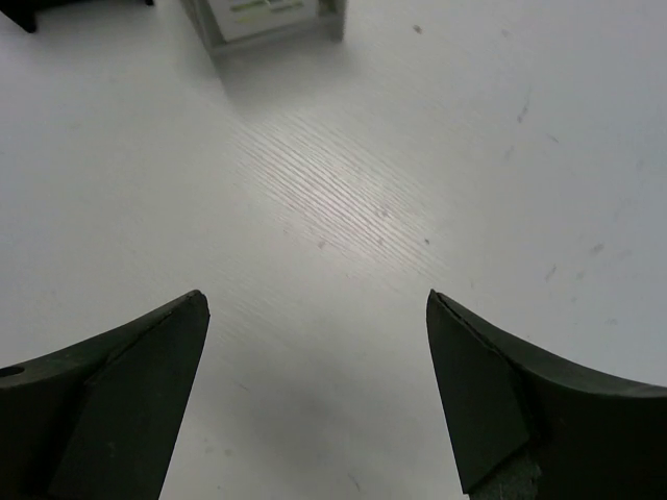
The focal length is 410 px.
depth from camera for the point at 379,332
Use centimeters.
It's 33 cm away.
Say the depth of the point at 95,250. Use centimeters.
It's about 33 cm away.
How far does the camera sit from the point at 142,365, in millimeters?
The depth is 99 mm.
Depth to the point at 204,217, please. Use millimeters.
About 329 mm.
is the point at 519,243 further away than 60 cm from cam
no
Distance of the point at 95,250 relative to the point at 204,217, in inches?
~4 in
